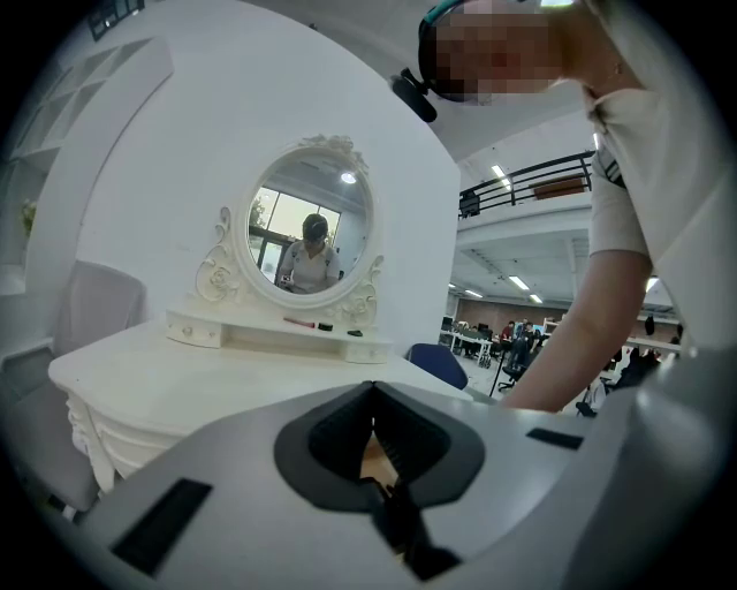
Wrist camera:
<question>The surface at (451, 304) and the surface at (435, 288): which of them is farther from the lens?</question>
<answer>Comparing how far the surface at (451, 304) and the surface at (435, 288) are from the camera, the farther is the surface at (451, 304).</answer>
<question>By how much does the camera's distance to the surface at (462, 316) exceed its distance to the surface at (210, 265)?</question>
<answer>Seen from the camera, the surface at (462, 316) lies further off than the surface at (210, 265) by about 5.01 m.</answer>
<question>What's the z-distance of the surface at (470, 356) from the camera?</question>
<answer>In this image, the depth of the surface at (470, 356) is roughly 4.82 m.</answer>
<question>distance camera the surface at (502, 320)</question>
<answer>In this image, the depth of the surface at (502, 320) is roughly 4.80 m.</answer>
